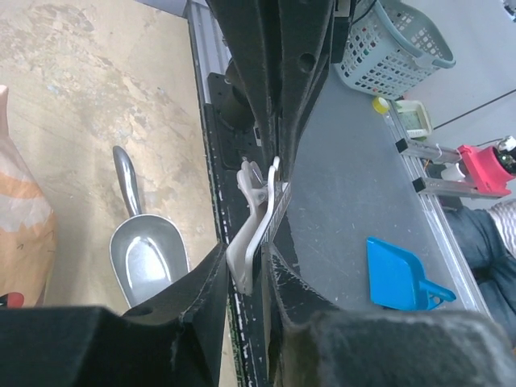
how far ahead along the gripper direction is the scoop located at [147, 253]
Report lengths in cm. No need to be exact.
12 cm forward.
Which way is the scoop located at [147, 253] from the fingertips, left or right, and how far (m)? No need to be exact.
Close to 0.13 m left.
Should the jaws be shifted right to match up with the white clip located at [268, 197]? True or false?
true
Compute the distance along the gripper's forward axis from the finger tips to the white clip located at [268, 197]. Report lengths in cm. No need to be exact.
About 4 cm.
